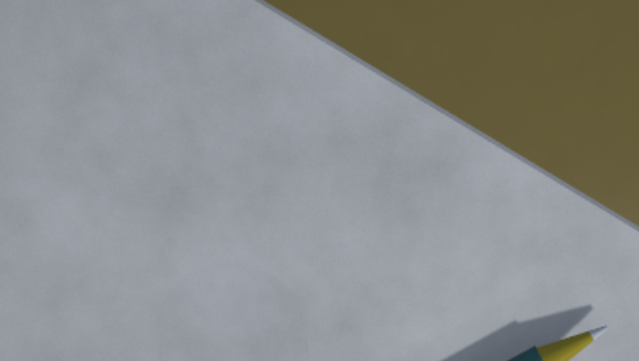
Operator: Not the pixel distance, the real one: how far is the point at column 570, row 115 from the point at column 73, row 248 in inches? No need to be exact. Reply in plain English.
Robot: It comes to 40 inches.
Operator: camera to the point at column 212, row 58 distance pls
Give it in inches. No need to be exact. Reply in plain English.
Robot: I'd estimate 14 inches.
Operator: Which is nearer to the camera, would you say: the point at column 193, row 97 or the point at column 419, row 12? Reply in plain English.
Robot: Should be the point at column 193, row 97.
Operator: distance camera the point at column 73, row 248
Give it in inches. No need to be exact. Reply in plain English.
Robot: It's about 15 inches away.
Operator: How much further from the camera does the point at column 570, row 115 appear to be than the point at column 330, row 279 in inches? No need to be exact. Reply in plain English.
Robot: It's 35 inches farther away.
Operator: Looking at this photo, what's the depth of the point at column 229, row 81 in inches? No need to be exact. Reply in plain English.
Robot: Maybe 14 inches.
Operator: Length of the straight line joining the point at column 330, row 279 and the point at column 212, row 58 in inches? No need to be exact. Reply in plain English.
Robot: I'd say 4 inches.
